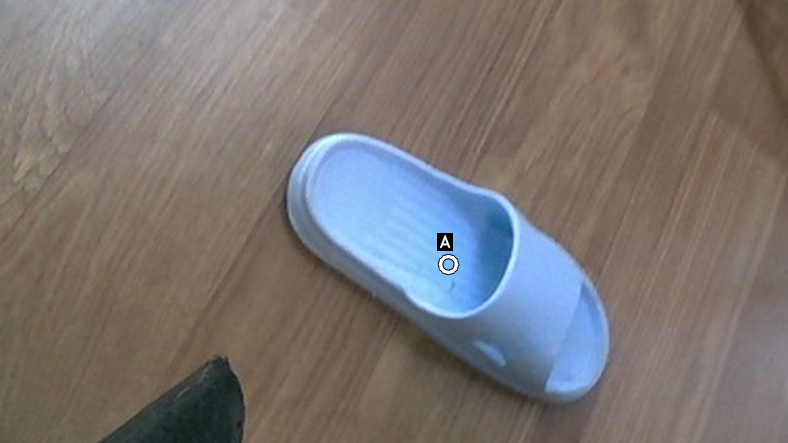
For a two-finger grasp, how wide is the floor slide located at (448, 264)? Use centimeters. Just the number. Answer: 9.6
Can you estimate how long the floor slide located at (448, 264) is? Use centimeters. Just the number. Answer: 24.4
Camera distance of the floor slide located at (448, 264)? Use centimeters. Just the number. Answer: 53.5
